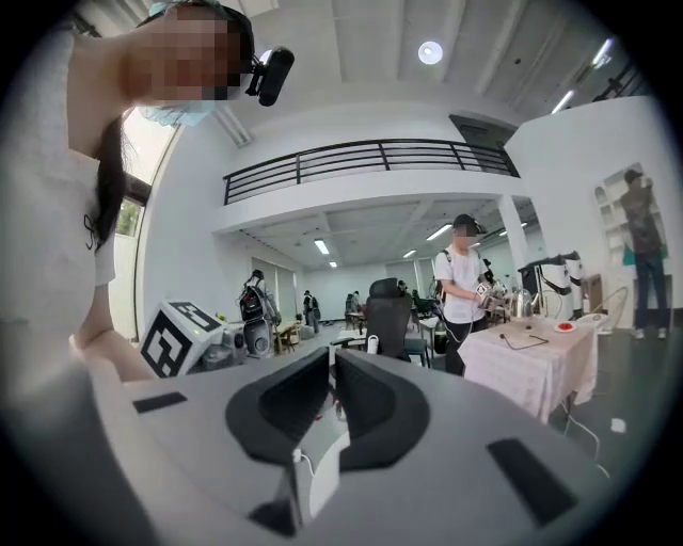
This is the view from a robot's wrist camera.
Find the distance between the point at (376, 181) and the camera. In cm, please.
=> Along the camera's viewing axis, the point at (376, 181) is 216.9 centimetres out.
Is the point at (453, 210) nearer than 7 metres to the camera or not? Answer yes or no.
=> yes
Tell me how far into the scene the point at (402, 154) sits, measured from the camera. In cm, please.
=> Relative to the camera, the point at (402, 154) sits at a depth of 237.2 centimetres.
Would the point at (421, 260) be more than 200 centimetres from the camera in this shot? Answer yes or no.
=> yes
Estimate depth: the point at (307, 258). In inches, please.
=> Along the camera's viewing axis, the point at (307, 258) is 208.3 inches out.
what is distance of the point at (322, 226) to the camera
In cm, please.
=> Seen from the camera, the point at (322, 226) lies at a depth of 339.5 centimetres.
